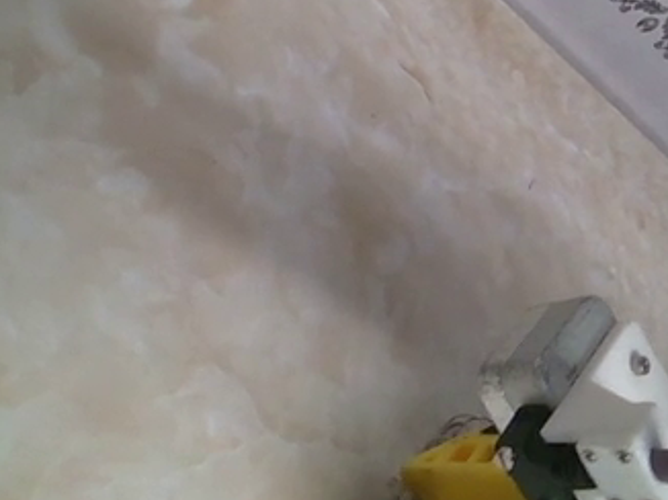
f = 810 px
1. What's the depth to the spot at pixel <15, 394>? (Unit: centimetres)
23.5 centimeters
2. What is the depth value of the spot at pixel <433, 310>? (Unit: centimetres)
37.5 centimeters
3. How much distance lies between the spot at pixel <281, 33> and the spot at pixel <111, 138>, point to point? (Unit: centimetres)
10.9 centimeters
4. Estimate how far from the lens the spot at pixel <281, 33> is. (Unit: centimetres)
35.4 centimeters
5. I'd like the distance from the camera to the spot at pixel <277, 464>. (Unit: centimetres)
29.2 centimeters
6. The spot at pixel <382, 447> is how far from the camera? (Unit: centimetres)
33.0 centimeters
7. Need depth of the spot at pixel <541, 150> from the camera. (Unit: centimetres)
48.8 centimeters
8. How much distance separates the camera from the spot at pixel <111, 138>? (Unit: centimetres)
27.9 centimeters
